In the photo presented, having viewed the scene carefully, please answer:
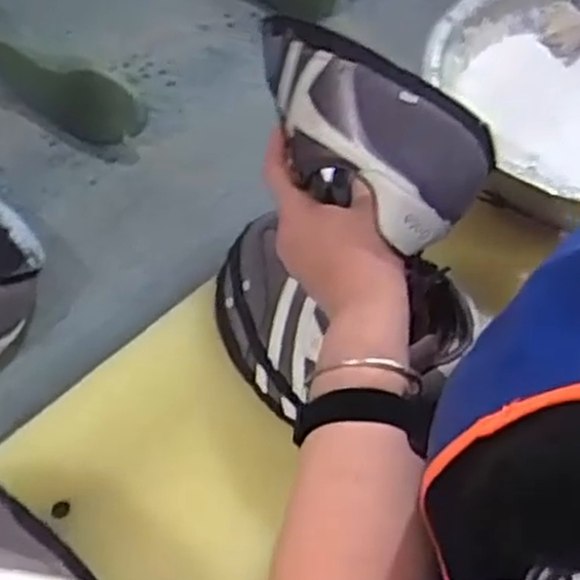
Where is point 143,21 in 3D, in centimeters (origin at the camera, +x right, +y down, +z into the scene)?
(-20.3, -37.1, 113.5)

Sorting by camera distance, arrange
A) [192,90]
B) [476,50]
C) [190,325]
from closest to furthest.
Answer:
[190,325] → [476,50] → [192,90]

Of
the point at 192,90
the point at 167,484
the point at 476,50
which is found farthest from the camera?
the point at 192,90

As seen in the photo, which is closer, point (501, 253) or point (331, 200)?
point (331, 200)

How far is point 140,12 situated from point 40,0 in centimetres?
13.7

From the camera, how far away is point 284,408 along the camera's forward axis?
589 mm

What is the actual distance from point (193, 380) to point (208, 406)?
2.6 centimetres

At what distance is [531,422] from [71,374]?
1.782ft

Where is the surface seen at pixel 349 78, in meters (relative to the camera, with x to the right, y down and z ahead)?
(0.035, -0.125, 0.485)

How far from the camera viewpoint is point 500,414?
275 millimetres

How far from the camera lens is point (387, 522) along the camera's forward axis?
16.09 inches

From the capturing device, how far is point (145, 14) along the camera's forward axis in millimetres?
1139

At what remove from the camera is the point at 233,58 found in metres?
1.02

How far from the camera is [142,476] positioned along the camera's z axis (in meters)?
0.59

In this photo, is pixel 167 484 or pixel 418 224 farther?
pixel 167 484

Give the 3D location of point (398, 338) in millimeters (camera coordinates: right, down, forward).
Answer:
(62, 28, 469)

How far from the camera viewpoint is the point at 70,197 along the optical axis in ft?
2.83

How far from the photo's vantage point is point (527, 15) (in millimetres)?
813

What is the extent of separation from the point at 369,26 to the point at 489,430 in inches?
37.30

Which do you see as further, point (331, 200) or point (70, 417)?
point (70, 417)

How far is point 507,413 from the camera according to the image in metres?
0.27

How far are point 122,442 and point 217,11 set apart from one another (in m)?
0.69

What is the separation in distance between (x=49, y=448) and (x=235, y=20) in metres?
0.67
